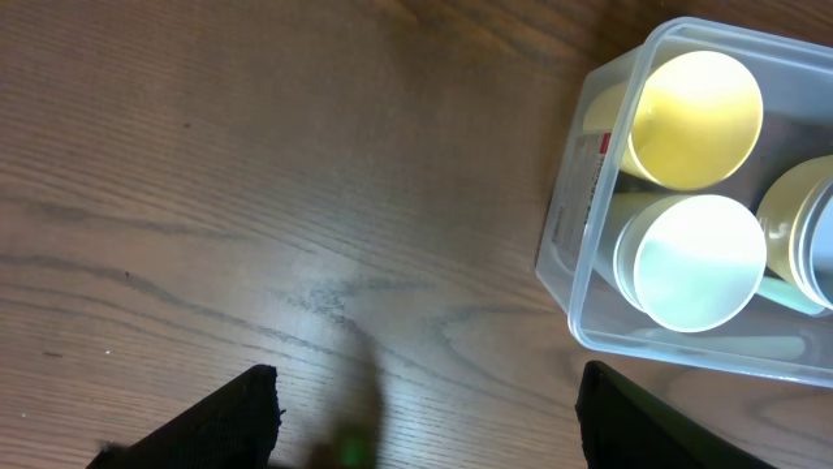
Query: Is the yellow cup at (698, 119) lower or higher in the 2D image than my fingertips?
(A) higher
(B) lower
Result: A
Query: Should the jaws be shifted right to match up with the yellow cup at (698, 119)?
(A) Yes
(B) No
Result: A
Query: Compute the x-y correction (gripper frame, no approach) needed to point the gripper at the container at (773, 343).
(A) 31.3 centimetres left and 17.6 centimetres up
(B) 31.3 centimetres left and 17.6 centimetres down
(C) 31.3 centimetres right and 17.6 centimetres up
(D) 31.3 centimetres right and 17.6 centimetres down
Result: D
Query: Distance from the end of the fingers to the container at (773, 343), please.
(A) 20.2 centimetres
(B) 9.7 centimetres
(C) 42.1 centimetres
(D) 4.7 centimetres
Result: C
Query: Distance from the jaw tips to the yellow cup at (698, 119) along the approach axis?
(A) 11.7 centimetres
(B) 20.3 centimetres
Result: B
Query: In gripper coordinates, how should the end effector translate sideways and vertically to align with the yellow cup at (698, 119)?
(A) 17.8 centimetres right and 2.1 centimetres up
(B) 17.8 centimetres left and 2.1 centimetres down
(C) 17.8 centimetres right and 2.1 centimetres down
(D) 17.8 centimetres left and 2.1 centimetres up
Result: A
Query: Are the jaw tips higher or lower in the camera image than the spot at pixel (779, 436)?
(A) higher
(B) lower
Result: A
